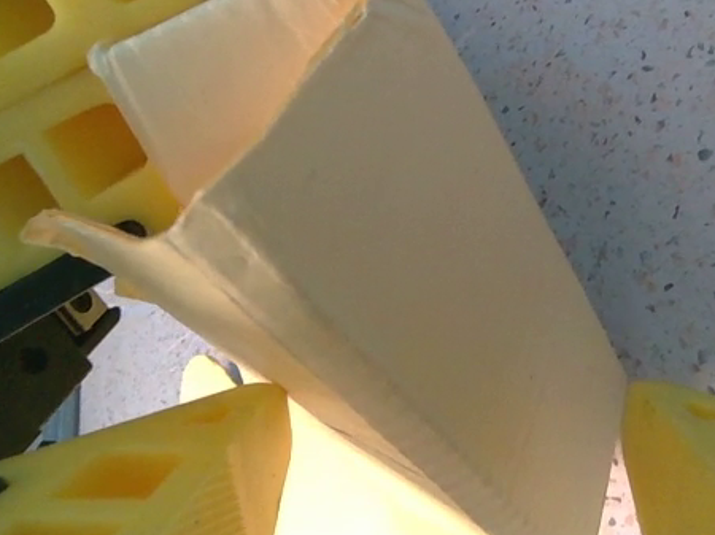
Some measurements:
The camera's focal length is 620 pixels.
Estimate the distance between the fingertips and the pale yellow paper box at pixel 359,246.
a: 2.7 inches b: 1.6 inches c: 0.9 inches d: 4.6 inches
Answer:
b: 1.6 inches
